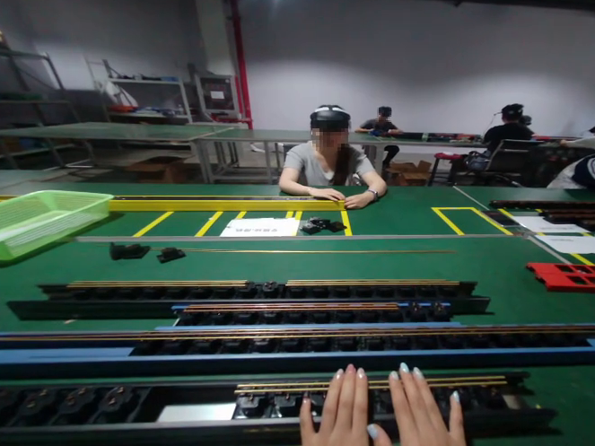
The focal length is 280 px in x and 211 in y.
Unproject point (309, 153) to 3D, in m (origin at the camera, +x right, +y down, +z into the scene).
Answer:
(0.070, -0.484, 1.442)

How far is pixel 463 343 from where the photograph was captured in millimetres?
431

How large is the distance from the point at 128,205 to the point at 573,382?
1.330 m

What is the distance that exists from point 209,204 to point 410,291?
2.807 feet

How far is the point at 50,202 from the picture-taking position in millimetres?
1162

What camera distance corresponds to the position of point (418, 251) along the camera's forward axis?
0.776m

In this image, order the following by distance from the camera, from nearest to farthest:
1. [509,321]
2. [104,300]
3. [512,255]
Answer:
[509,321], [104,300], [512,255]

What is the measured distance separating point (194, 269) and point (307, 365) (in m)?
0.439

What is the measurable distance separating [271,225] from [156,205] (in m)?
0.449

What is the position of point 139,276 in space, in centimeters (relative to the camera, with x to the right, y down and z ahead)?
(-35.6, 16.1, 74.9)

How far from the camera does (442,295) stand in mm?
532

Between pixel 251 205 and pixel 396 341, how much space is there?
32.32 inches

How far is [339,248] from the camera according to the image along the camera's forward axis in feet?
2.715

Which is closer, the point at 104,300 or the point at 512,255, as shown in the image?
the point at 104,300

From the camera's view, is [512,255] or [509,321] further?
[512,255]

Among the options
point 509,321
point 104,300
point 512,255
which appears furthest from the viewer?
point 512,255

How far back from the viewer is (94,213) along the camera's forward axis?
1.086 metres

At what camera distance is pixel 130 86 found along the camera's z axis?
8.087 metres

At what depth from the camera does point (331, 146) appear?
4.304ft

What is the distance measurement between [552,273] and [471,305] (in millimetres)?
308

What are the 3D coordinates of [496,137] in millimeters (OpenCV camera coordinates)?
(2484, -1419, 3029)

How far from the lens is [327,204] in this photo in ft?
3.468
